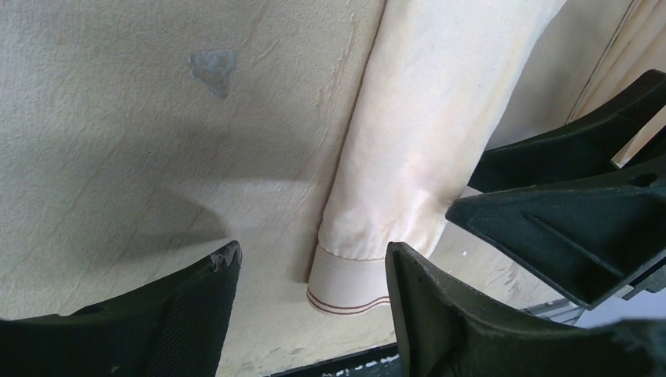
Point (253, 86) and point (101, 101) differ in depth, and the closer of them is point (101, 101).
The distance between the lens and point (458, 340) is 0.074 m.
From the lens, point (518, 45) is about 0.166 m away.
